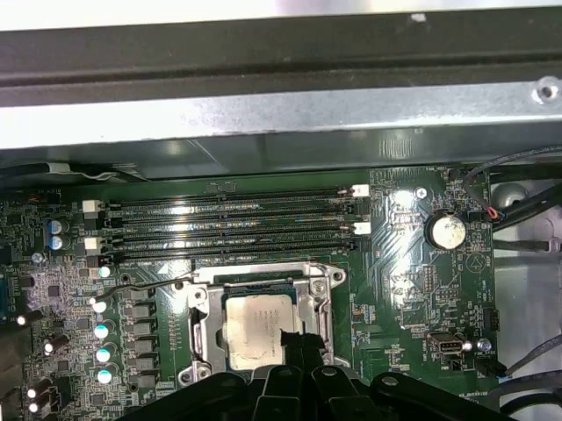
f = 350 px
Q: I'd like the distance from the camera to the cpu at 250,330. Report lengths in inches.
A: 8.0
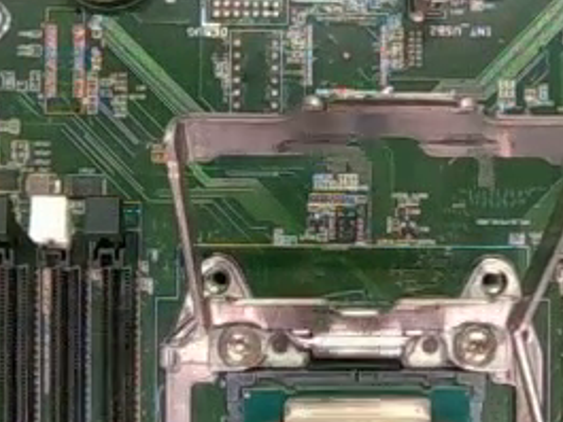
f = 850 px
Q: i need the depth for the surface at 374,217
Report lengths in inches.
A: 6.8
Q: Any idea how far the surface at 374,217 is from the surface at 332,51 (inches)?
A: 1.4
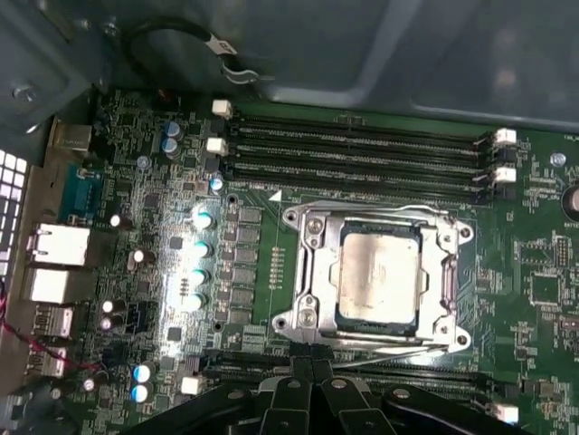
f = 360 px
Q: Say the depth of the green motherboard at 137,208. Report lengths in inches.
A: 7.6
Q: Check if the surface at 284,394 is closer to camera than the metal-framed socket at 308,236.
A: Yes
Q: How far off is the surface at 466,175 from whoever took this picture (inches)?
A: 7.7
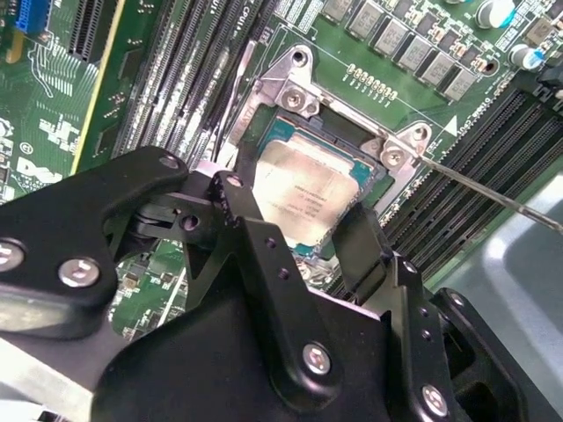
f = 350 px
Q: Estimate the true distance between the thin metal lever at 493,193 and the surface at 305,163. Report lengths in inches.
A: 3.2
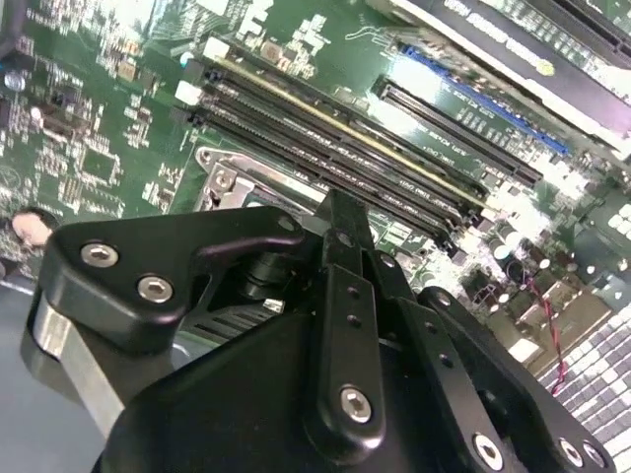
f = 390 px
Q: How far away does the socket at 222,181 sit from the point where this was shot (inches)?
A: 7.6
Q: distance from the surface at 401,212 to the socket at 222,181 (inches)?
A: 3.7
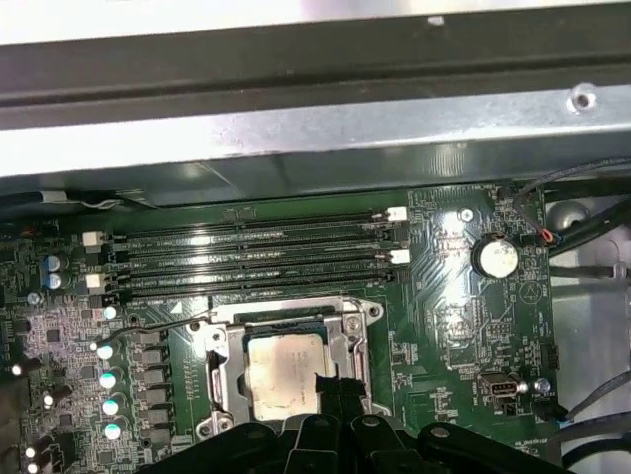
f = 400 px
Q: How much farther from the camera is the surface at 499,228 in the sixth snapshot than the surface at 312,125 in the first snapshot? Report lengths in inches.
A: 6.1
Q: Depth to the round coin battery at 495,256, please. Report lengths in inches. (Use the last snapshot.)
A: 8.1
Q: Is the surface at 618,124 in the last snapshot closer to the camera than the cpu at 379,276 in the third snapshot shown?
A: Yes
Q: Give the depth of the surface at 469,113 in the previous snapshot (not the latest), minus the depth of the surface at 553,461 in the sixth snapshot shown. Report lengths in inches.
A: -1.2
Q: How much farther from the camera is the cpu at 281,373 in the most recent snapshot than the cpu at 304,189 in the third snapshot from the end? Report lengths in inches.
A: 2.3
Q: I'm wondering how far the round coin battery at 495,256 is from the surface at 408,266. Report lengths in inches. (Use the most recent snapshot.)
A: 1.8
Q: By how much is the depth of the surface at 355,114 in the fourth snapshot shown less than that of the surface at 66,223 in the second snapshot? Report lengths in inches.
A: 0.9
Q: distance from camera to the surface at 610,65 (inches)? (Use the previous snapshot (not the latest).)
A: 6.8
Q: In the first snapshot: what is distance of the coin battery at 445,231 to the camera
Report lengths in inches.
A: 8.1
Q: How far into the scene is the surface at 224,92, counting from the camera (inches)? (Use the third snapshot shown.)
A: 7.9
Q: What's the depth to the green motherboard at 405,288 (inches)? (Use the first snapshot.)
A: 8.4
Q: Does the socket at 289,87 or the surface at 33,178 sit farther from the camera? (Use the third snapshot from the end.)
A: surface at 33,178
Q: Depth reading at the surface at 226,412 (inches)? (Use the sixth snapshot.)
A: 8.0
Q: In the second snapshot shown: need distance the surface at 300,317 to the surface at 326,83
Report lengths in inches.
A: 1.9
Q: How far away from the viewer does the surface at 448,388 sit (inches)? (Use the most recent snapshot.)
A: 8.4
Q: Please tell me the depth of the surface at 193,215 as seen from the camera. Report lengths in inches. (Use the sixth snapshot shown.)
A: 8.2
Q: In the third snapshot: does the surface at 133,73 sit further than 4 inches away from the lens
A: Yes
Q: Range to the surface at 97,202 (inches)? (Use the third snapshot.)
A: 7.5
